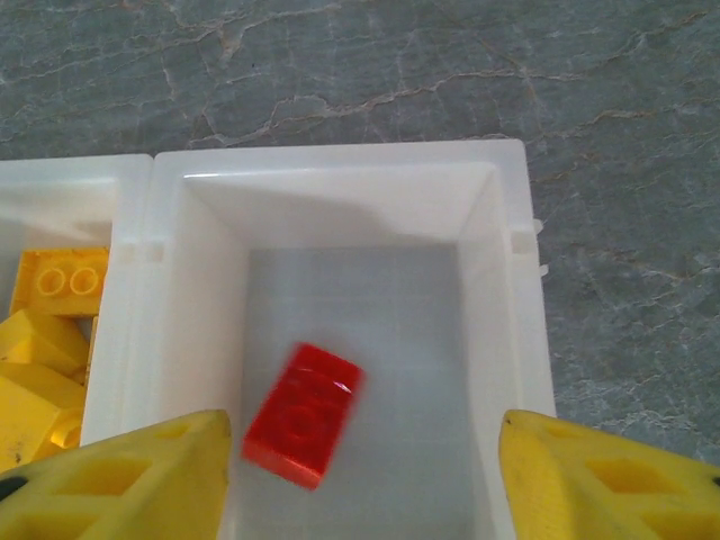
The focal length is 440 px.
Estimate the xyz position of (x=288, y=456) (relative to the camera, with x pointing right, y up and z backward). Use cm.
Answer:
(-2.7, -6.7, -15.4)

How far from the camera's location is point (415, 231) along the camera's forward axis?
0.192 meters

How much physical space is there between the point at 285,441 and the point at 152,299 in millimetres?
68

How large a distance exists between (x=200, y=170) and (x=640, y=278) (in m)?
0.196

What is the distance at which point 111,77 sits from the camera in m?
0.252

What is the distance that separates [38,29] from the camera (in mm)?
264

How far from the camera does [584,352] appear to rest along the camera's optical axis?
19.6 centimetres

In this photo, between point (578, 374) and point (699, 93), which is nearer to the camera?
point (578, 374)

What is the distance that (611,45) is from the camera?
0.240 metres

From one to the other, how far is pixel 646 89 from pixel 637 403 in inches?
6.38

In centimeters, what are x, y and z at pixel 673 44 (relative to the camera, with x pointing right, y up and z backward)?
(16.8, 12.1, -23.8)

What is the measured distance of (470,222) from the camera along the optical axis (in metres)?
0.174

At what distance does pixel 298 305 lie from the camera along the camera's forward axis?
8.10 inches

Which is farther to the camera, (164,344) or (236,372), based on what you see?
(236,372)

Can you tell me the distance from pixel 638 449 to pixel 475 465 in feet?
0.393

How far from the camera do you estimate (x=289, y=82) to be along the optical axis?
0.800ft

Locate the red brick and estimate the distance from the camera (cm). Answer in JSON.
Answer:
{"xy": [305, 415], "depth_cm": 15.9}

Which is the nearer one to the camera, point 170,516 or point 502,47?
point 170,516
